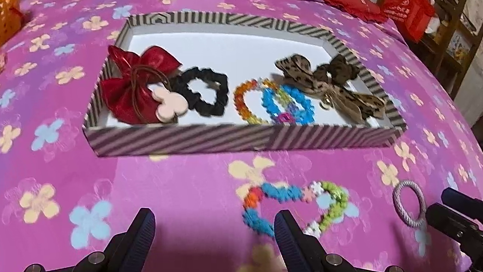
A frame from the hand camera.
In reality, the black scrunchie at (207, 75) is 5.2 cm wide.
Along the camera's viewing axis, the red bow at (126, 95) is 19.5 cm out.
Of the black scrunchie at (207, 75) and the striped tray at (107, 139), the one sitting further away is the black scrunchie.
